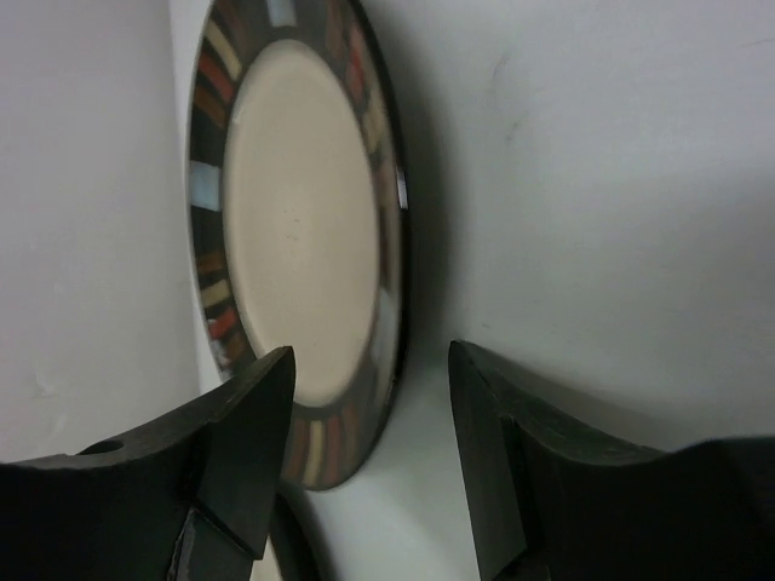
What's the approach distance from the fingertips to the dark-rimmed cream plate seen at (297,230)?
That'd be 0.073m.
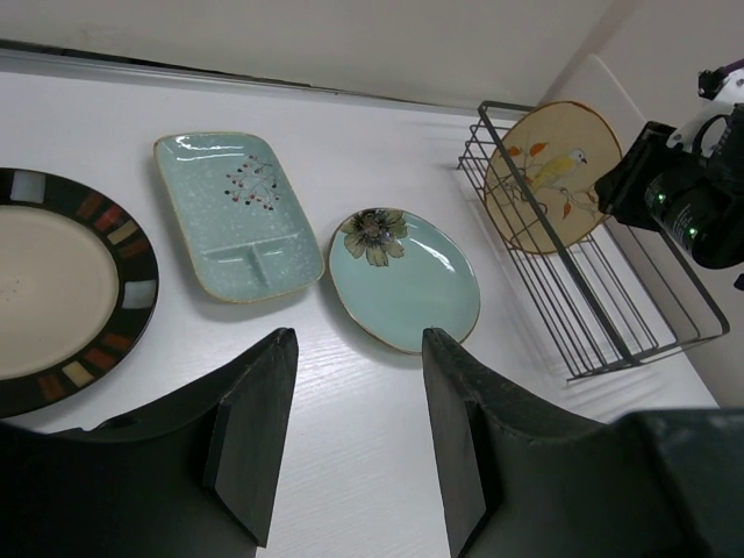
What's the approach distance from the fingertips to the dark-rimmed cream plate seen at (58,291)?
That'd be 0.149m.
